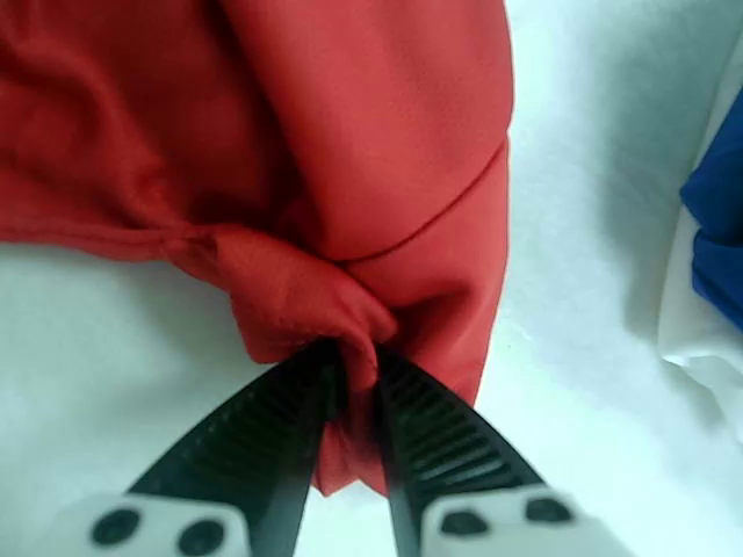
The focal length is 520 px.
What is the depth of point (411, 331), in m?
0.130
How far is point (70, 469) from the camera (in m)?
0.116
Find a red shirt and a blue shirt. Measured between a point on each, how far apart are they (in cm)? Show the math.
Red shirt: pixel (348, 139), depth ≈ 11.1 cm
Blue shirt: pixel (720, 232), depth ≈ 12.6 cm
Offset across the image ≈ 9.0 cm
Depth offset = 12.6 - 11.1 = 1.5 cm
Distance = √(offset across the image² + depth offset²) = √(9.0² + 1.5²) = 9.1 cm
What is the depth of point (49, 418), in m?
0.115
